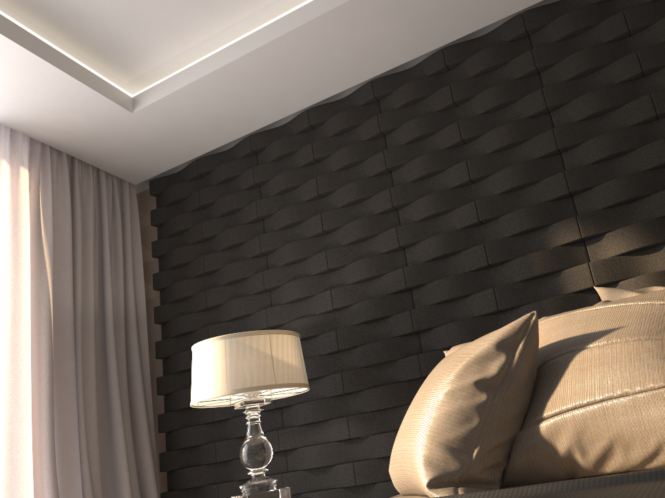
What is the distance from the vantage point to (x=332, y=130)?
315 centimetres

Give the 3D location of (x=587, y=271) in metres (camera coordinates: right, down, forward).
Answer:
(1.00, 0.09, 2.28)

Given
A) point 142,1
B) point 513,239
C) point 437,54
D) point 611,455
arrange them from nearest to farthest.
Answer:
point 611,455 < point 513,239 < point 142,1 < point 437,54

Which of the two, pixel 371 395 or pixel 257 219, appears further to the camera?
pixel 257 219

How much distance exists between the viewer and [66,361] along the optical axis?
10.1ft

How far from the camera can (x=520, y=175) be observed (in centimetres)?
250

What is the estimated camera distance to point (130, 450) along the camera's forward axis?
10.7ft

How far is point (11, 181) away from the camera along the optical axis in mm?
3142

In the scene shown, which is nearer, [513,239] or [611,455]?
[611,455]

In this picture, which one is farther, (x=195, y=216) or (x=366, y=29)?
(x=195, y=216)

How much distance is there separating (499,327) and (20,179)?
7.82ft

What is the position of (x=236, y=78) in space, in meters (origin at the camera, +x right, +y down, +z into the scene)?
(-0.45, -0.81, 2.95)

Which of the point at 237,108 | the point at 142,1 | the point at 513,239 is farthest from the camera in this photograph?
the point at 237,108

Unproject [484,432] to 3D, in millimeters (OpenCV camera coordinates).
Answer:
(334, 407, 1313)

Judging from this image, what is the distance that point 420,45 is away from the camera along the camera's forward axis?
2834 millimetres

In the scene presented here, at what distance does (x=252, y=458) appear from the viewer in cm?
236

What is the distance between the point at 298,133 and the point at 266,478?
1763mm

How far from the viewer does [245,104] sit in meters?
3.18

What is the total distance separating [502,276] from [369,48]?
1.23 metres

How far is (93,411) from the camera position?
3140 mm

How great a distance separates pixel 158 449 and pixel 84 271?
1.05m

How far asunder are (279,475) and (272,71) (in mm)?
1911

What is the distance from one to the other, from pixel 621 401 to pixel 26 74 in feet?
8.88
